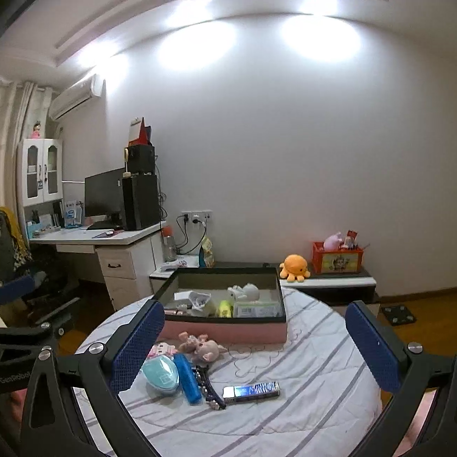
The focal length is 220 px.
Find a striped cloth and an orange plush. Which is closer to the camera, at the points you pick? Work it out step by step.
Striped cloth: at (310, 369), depth ~ 29.3 cm
Orange plush: at (295, 267), depth ~ 129.1 cm
Compare the depths: 29.3 < 129.1
Closer: striped cloth
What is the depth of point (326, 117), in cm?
130.3
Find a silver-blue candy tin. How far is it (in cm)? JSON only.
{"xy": [251, 390], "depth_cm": 25.0}
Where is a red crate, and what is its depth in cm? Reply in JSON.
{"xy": [337, 258], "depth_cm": 133.4}
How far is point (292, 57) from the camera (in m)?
1.19
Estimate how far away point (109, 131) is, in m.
1.47
